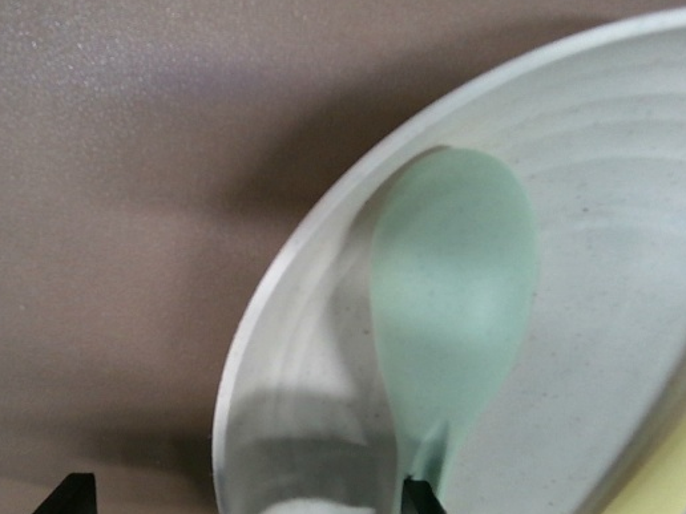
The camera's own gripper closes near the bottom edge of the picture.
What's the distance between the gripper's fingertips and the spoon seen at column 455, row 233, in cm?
10.6
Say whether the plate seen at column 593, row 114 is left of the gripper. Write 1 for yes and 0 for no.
0
